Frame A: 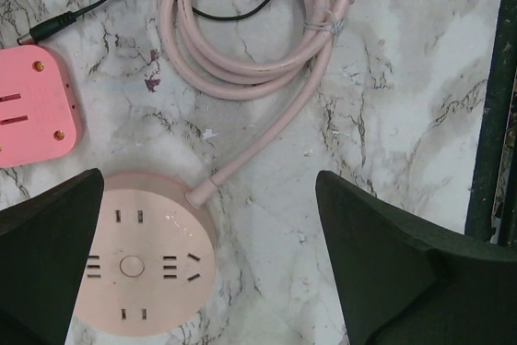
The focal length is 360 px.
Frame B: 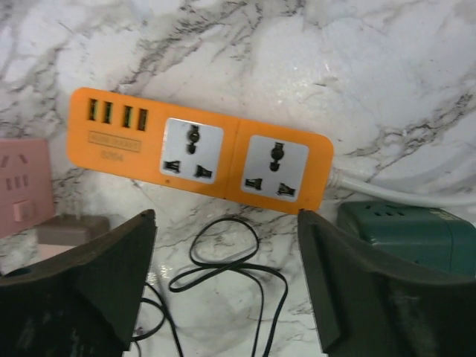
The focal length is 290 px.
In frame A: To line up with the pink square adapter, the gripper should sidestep left.
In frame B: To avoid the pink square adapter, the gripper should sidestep right.
